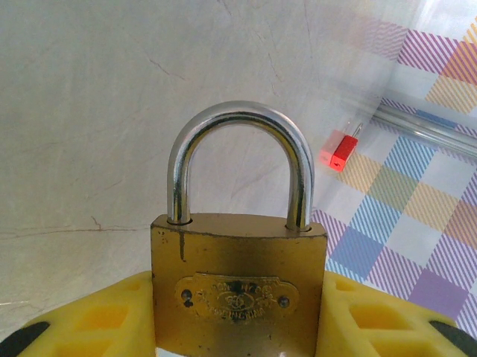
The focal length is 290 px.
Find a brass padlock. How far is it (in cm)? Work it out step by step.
Location: (237, 278)
Edges: (151, 229), (323, 229)
Size in pixels = 323 - 151 = 172 px
True size ≈ 4.7 cm
Distance = focal length · true size / size in pixels = 290 · 4.7 / 172 = 7.9 cm
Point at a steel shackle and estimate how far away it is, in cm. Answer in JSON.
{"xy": [227, 113], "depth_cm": 7.7}
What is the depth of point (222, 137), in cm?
13.1
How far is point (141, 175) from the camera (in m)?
0.097
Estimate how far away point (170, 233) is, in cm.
7.6
